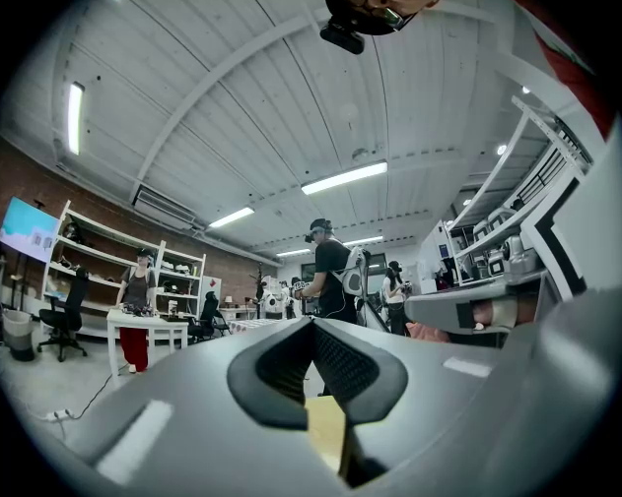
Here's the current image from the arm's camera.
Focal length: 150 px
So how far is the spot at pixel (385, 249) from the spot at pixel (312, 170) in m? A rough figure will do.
4.3
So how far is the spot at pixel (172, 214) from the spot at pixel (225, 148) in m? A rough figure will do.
1.9
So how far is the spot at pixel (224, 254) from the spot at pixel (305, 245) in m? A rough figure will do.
2.5
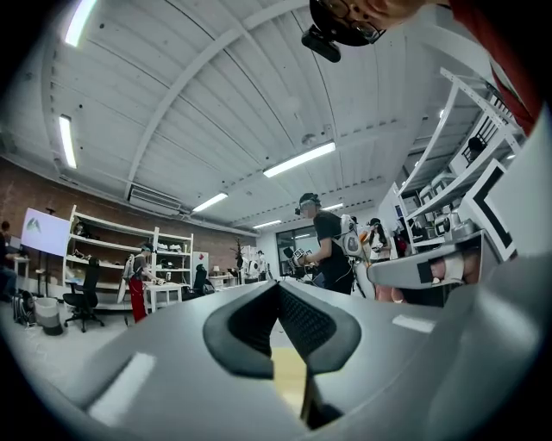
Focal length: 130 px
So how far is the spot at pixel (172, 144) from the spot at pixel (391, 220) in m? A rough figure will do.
6.7
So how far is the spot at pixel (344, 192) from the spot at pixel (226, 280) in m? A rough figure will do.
4.8
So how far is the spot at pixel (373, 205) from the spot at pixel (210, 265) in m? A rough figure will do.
6.6
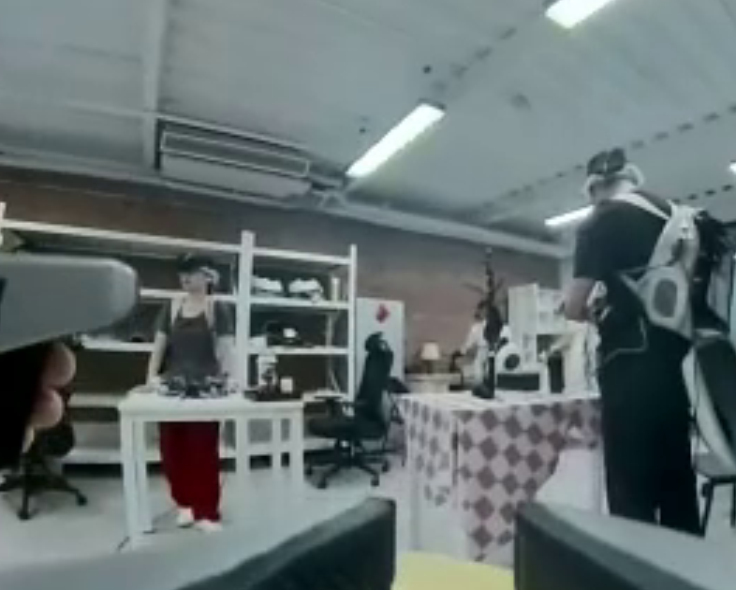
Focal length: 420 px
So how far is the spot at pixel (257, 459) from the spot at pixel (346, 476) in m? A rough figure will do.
1.0
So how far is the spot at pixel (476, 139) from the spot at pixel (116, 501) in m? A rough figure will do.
3.8
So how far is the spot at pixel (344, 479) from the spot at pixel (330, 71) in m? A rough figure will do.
2.9
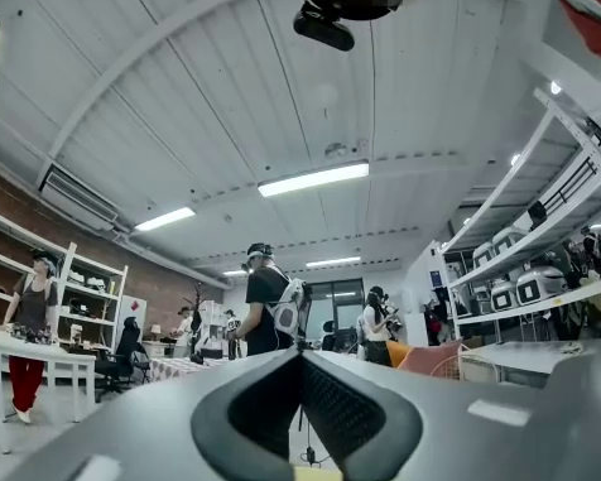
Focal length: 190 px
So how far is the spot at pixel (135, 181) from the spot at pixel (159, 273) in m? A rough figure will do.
2.5
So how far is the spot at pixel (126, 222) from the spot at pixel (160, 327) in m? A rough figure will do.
2.4
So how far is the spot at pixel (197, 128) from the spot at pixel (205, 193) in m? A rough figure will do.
1.0
